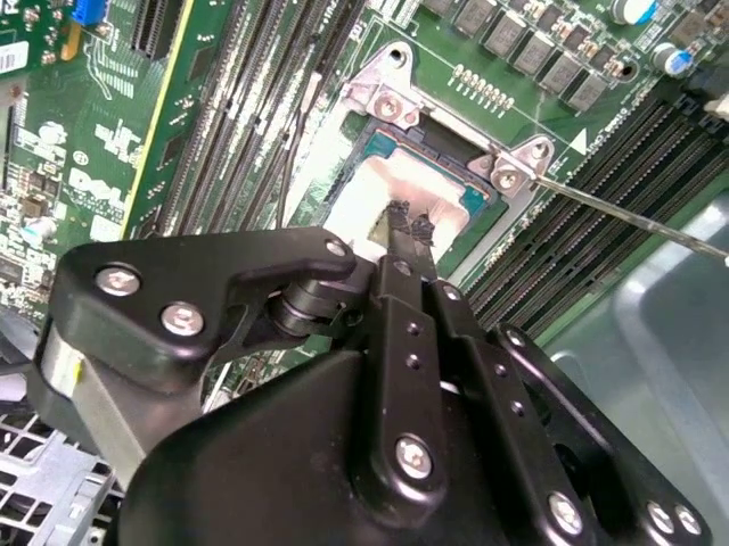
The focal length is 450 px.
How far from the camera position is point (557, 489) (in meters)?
0.069

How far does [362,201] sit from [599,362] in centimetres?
10.9

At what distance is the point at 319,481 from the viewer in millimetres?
60

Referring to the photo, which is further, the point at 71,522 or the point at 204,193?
the point at 71,522

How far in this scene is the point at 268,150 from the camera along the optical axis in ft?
0.511

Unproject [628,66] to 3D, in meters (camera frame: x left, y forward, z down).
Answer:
(-0.080, 0.134, -0.061)

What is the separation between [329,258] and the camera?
106 millimetres

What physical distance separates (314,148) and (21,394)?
0.225m

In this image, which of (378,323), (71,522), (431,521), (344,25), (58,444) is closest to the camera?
(431,521)

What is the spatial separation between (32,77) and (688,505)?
0.215 m

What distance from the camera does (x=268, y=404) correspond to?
6.7cm

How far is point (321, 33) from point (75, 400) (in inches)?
4.56

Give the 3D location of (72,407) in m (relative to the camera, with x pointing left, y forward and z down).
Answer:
(0.049, 0.075, 0.023)

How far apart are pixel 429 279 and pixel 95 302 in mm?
85

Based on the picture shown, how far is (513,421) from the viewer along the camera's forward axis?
0.079 m

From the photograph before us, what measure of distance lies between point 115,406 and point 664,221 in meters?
0.174

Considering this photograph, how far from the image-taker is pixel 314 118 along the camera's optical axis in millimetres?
149

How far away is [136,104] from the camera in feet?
0.499

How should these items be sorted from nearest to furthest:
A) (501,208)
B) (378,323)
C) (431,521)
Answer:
(431,521) < (378,323) < (501,208)

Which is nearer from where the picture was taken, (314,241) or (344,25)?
(314,241)

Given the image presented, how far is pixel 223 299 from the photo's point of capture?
80mm

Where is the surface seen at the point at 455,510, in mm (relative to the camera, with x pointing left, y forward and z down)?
(-14, 66, 35)

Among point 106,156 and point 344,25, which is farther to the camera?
point 106,156
